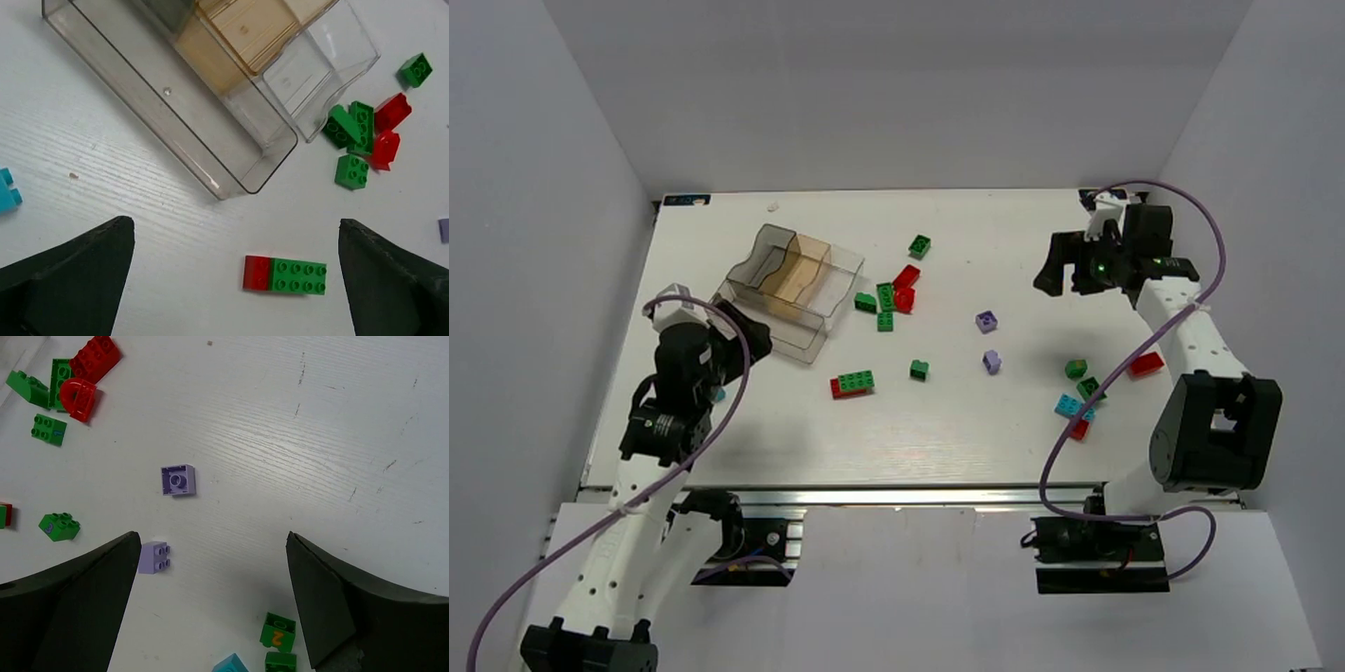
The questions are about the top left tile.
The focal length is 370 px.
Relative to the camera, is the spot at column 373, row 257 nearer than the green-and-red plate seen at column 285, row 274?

yes

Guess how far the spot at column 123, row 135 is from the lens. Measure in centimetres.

~33.3 centimetres

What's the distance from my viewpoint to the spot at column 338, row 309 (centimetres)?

~40.1 centimetres

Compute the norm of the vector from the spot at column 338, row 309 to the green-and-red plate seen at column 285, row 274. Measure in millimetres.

~105 millimetres

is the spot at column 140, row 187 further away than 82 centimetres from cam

no

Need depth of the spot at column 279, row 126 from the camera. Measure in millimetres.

~351 millimetres

